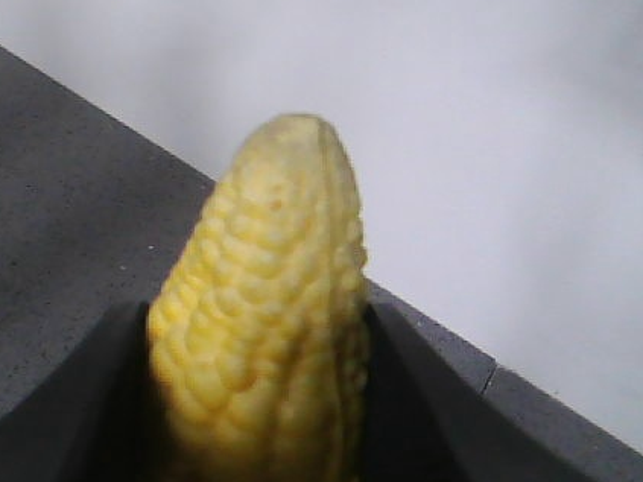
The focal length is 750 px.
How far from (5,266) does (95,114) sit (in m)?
0.189

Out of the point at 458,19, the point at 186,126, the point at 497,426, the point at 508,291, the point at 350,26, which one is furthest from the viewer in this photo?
the point at 186,126

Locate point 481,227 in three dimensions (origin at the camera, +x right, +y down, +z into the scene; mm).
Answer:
(116, -10, 564)

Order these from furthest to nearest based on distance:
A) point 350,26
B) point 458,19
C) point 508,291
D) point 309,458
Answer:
point 508,291
point 350,26
point 458,19
point 309,458

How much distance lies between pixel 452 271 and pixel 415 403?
519mm

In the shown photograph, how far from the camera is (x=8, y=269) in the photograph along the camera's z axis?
22.95 inches

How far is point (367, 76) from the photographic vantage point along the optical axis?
0.536 meters

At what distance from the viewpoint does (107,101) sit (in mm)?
698

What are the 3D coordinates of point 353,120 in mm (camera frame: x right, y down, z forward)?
(25, -90, 565)

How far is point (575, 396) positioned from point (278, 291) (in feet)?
1.824

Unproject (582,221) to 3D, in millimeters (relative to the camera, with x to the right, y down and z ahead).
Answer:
(172, -14, 520)

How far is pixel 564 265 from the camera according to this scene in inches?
21.55

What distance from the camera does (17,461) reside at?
0.074 meters

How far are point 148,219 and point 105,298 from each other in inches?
3.39

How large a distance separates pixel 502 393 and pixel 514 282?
0.095 metres

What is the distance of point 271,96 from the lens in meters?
0.592

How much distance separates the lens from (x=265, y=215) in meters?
0.104

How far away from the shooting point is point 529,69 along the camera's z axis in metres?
0.475

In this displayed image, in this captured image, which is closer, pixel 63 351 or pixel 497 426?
pixel 497 426

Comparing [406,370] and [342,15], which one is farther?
[342,15]

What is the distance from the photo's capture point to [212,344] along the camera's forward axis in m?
0.104

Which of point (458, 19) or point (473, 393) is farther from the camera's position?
point (458, 19)

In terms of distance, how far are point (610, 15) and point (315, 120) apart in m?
0.372
